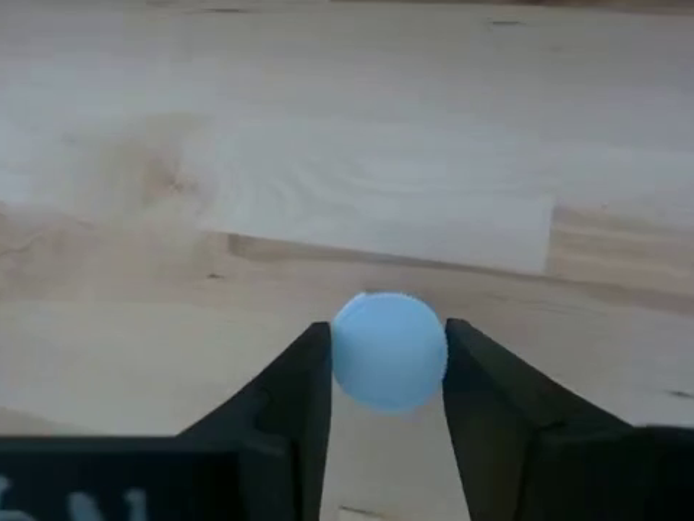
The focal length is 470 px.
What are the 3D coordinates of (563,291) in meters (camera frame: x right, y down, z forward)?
(0.068, 0.010, 0.148)

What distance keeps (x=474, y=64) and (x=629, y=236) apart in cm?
7.3

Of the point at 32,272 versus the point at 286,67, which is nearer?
the point at 286,67

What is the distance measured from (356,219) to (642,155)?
0.296ft

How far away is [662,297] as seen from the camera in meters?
0.14

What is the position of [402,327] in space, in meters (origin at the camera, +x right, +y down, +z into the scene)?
(0.012, 0.014, 0.099)

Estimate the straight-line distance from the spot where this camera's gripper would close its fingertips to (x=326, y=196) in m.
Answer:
0.07

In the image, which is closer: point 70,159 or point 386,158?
point 386,158

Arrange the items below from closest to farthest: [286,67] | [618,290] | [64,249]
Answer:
[618,290], [286,67], [64,249]

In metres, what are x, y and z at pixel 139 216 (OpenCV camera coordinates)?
(-0.081, -0.017, 0.179)

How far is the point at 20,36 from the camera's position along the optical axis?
0.19 metres

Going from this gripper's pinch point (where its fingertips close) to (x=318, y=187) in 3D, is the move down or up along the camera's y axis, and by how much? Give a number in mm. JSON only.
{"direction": "up", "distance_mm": 45}

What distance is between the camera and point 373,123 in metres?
0.16

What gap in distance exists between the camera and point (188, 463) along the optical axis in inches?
1.39

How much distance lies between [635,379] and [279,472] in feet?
0.42

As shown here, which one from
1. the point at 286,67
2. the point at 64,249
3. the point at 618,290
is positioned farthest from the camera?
the point at 64,249

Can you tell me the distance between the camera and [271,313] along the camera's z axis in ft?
0.55

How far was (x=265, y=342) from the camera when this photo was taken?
0.17m

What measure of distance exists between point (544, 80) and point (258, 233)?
108 mm

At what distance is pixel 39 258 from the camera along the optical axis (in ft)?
0.62

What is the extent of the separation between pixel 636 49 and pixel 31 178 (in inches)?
8.93

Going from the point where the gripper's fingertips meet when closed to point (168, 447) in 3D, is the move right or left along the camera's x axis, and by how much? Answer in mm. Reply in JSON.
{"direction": "left", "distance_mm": 21}

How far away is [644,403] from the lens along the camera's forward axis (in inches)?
5.66

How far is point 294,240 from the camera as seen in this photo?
0.545 ft

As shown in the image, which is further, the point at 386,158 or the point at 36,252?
the point at 36,252

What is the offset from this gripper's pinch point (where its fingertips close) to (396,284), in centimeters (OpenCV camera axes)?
(0.9, -1.1, 4.9)

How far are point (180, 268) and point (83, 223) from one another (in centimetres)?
4.8
